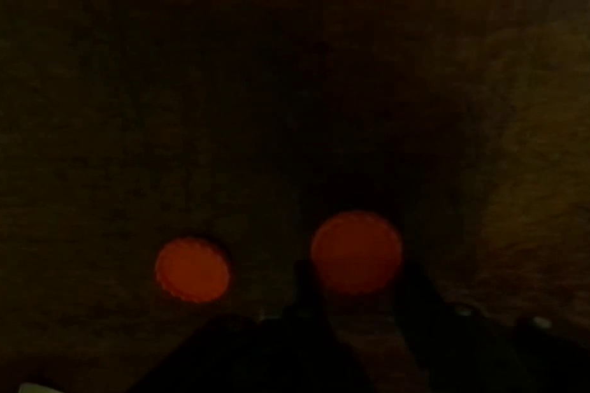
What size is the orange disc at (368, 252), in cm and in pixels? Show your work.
Actual span ~ 3.0 cm
Edges: (311, 252), (402, 252)
Span in the image = 402 - 311 = 91 px
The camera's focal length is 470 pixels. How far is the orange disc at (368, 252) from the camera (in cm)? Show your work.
Depth = focal length * actual span / span in the image = 470 * 3.0 / 91 = 15.5 cm
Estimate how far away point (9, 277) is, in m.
0.21
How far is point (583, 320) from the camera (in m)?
0.20
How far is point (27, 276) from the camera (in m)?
0.21
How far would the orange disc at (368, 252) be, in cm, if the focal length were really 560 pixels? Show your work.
Depth = focal length * actual span / span in the image = 560 * 3.0 / 91 = 18.5 cm
